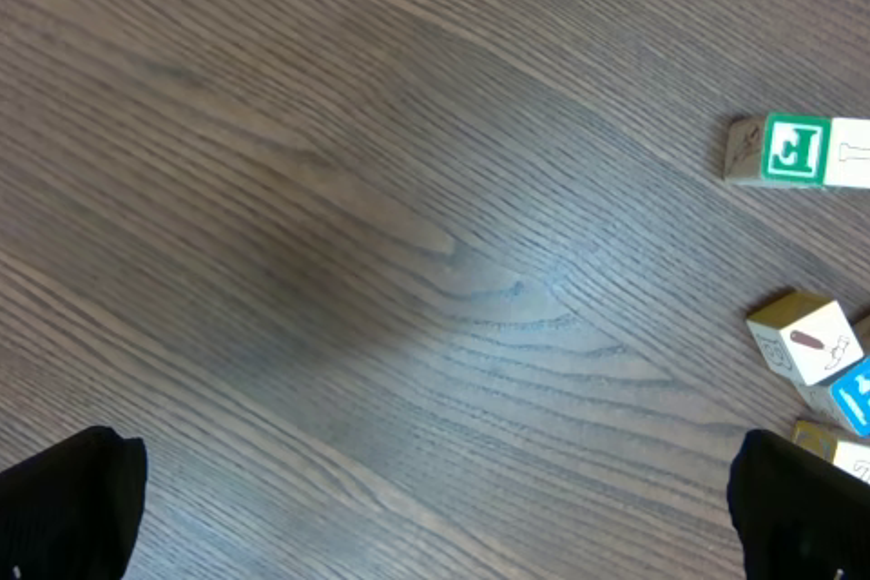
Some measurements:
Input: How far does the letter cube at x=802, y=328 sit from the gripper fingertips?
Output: about 25.0 centimetres
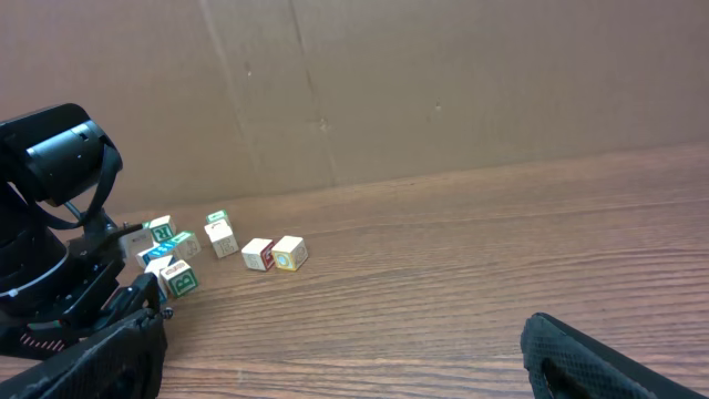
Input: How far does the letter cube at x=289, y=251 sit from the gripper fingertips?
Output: about 34.6 centimetres
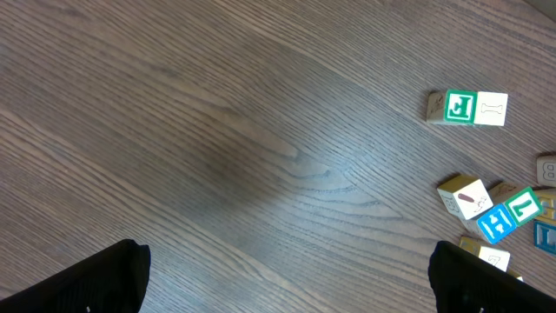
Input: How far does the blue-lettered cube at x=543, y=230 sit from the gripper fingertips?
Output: about 33.7 centimetres
